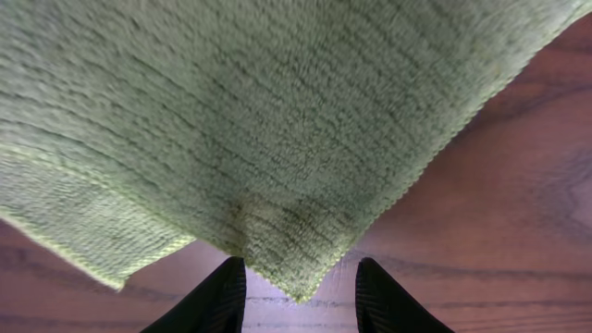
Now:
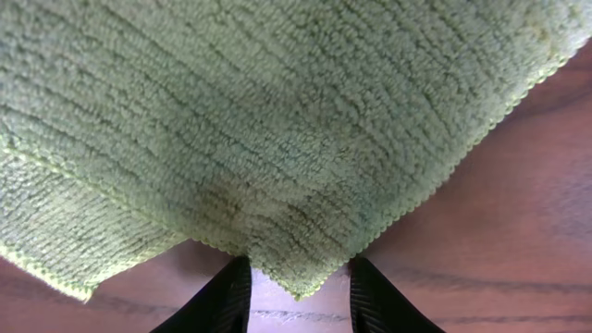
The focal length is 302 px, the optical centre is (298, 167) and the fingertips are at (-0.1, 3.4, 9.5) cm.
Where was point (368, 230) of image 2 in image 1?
[354, 228]
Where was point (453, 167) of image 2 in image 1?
[422, 170]
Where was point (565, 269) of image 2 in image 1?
[538, 258]
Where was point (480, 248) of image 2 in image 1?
[458, 240]
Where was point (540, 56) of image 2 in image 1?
[489, 76]
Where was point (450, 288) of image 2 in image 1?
[432, 276]
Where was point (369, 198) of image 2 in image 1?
[352, 199]
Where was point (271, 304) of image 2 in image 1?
[274, 292]
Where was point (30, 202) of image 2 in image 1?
[77, 208]
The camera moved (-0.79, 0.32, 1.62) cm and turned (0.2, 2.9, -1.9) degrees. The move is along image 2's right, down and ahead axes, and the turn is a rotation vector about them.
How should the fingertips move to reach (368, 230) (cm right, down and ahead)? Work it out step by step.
Same point in image 1: (354, 228)
Lens distortion: small
Corrected for the turn = (354, 228) rotated by (-0.2, -2.9, 1.9) degrees = (336, 230)
Shift in x = 336 - 368 = -32 px
Pixels from centre = 336 - 298 = 38 px
Depth = (focal length · move right - pixels from centre · move ahead) / shift = (302 · (-0.79) - 38 · 1.62) / (-32) = (-238.58 - 61.56) / (-32) = -300.14 / (-32) = 9.4 cm
Right of the camera = (x - centre x) · depth / focal length = (368 - 298) · 9.4 / 302 = 2.2 cm
Down from the camera = (y - centre y) · depth / focal length = (230 - 167) · 9.4 / 302 = 2.0 cm
Offset = (right, down, depth) - fingertips = (2.2, 2.0, 9.4) - (-0.1, 3.4, 9.5) = (2.3, -1.4, -0.1) cm
Between the fingers? maybe
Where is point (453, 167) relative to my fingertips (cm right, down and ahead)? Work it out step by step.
Same point in image 1: (422, 170)
Lens distortion: small
Corrected for the turn = (422, 170) rotated by (-0.2, -2.9, 1.9) degrees = (404, 175)
Shift in x = 404 - 453 = -49 px
Pixels from centre = 404 - 298 = 106 px
Depth = (focal length · move right - pixels from centre · move ahead) / shift = (302 · (-0.79) - 106 · 1.62) / (-49) = (-238.58 - 171.72) / (-49) = -410.3 / (-49) = 8.4 cm
Right of the camera = (x - centre x) · depth / focal length = (453 - 298) · 8.4 / 302 = 4.3 cm
Down from the camera = (y - centre y) · depth / focal length = (167 - 167) · 8.4 / 302 = 0.0 cm
Offset = (right, down, depth) - fingertips = (4.3, 0.0, 8.4) - (-0.1, 3.4, 9.5) = (4.4, -3.4, -1.1) cm
Between the fingers? no
